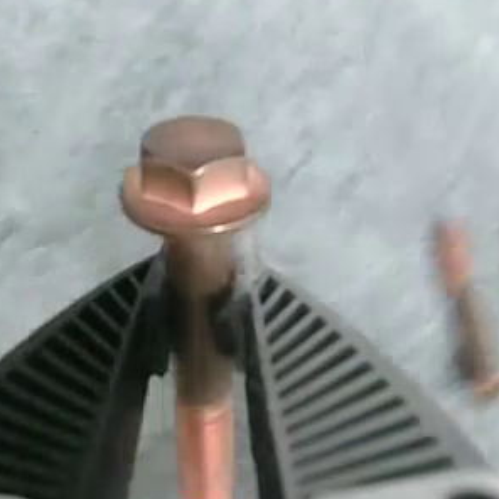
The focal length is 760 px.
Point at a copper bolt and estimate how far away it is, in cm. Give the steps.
Location: (479, 368)
Edges: (440, 223), (491, 397)
Span in the image = sqrt((491 - 440)^2 + (397 - 223)^2) = 181 px
True span ≈ 7.3 cm
Distance from the camera = focal length * true span / span in the image = 760 * 7.3 / 181 = 30.7 cm
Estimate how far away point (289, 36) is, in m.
0.353
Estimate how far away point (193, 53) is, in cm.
33.9
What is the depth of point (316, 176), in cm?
32.7
